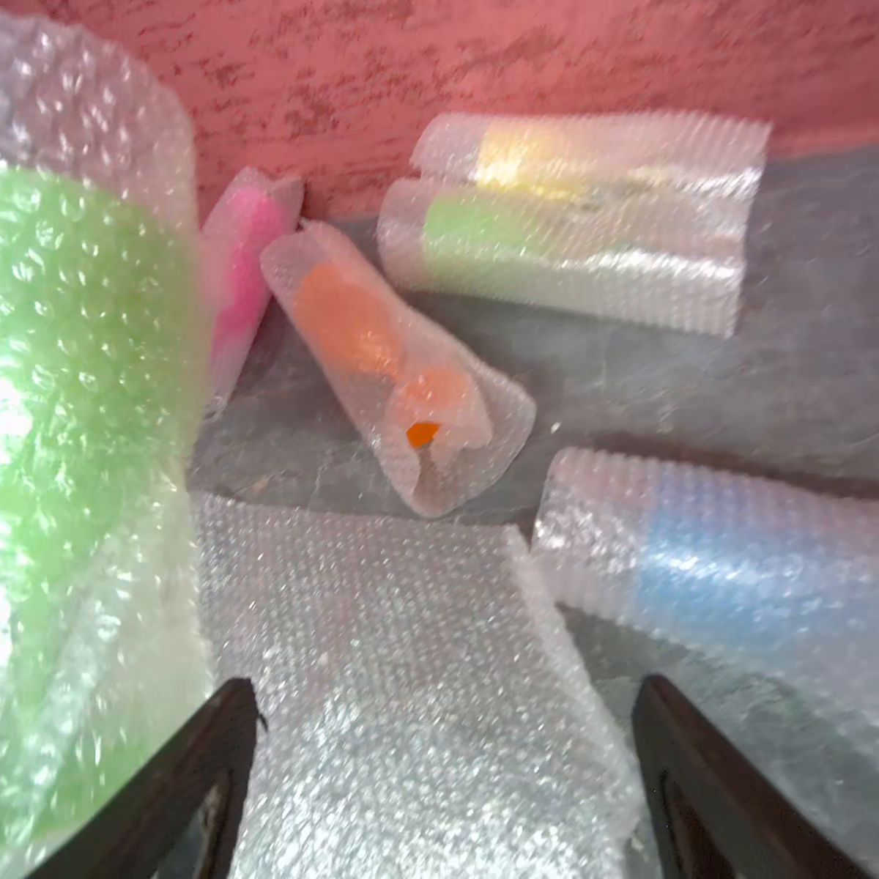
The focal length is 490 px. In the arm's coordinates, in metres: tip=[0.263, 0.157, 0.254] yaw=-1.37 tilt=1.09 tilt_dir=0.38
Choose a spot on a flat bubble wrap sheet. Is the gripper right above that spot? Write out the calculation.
Flat bubble wrap sheet: pixel (395, 646)
Spot straight below the gripper: (574, 765)
Offset right in the image ≈ -0.112 m
Offset up in the image ≈ 0.066 m
Image right, in the arm's axes = (cos(yaw), sin(yaw)) = (cos(-1.37), sin(-1.37)) = (0.199, -0.980)
Image up, in the arm's axes = (-sin(yaw), cos(yaw)) = (0.980, 0.199)
Move = offset right × image right + offset up × image up = -0.112 × (0.199, -0.980) + 0.066 × (0.980, 0.199) = (0.042, 0.123) m
Target = tip + move = (0.263, 0.157) + (0.042, 0.123) = (0.305, 0.280) m
Length of the move = √(0.042² + 0.123²) = 0.130 m
Lined up (within 0.02 m)? 0.130 ≥ 0.02, so no
